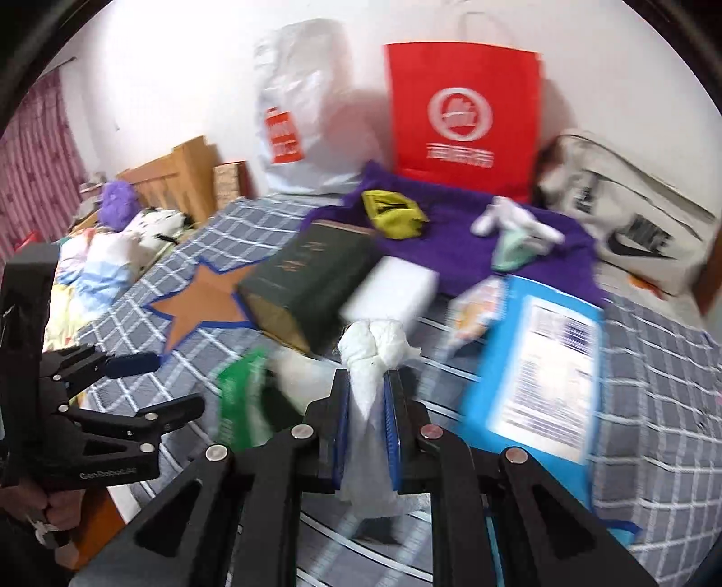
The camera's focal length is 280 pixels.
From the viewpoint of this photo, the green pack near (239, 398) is 187mm away.
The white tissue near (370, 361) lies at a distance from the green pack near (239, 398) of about 123mm.
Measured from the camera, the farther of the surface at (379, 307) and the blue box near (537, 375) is the surface at (379, 307).
